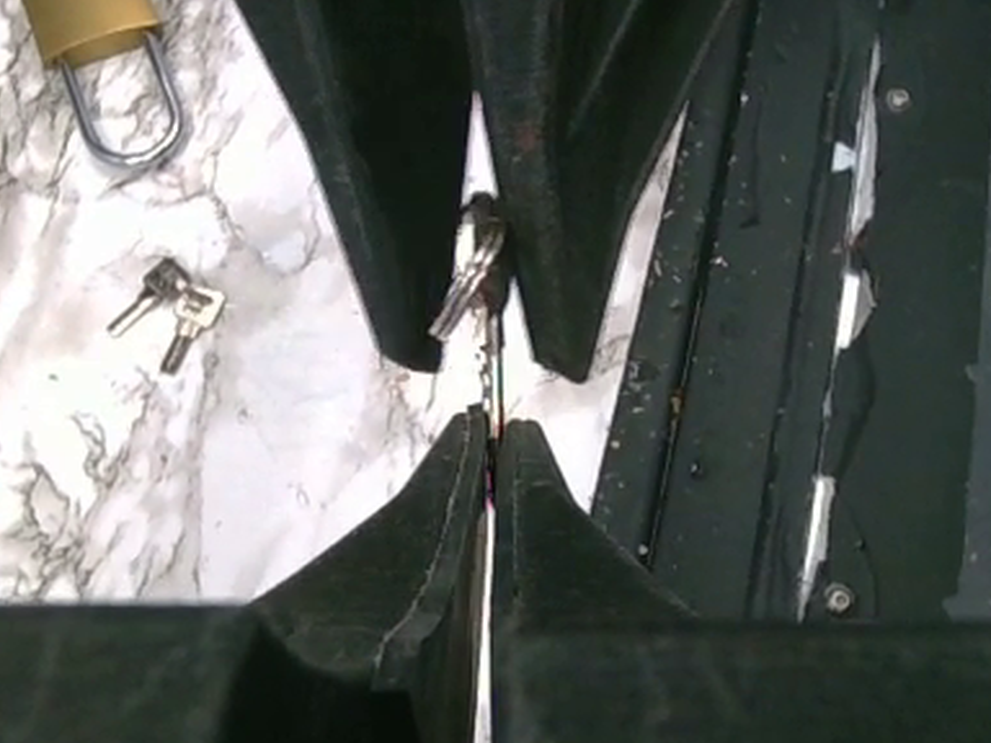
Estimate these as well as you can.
[request] Discarding the one that sits lower in the picture, which of the key seen at 200,308 or the brass padlock seen at 89,11 is kept?
[reply] The brass padlock.
[request] To look directly at the key seen at 200,308, should a person facing the camera head-on turn left or right?
[reply] Right.
